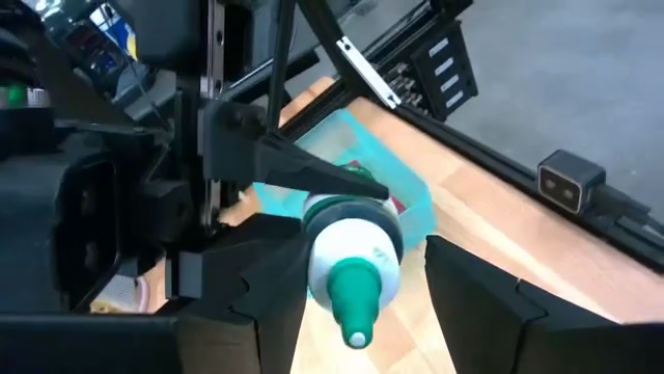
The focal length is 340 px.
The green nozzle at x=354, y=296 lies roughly 2.8 centimetres from the fingertips.
